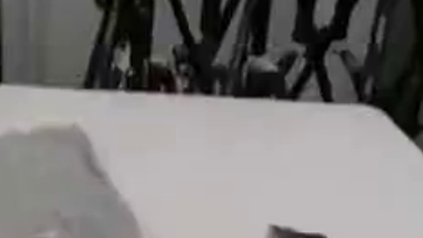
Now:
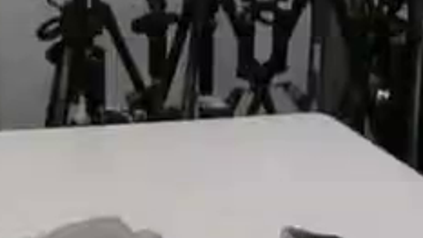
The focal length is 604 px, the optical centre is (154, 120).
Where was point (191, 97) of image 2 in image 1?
[241, 58]
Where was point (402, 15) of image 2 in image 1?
out of view
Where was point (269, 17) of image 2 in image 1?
out of view
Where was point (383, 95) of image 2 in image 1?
out of view
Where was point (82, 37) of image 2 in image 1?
out of view
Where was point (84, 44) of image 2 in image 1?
out of view
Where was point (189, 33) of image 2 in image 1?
out of view
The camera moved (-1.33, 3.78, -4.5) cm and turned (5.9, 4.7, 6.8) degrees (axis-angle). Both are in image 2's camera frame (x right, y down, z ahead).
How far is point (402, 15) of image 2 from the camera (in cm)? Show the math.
Match in image 1: out of view, so can't triangulate
Depth by eye ≈ 139.1 cm
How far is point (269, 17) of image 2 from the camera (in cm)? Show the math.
Match in image 1: out of view, so can't triangulate
Depth by eye ≈ 144.5 cm
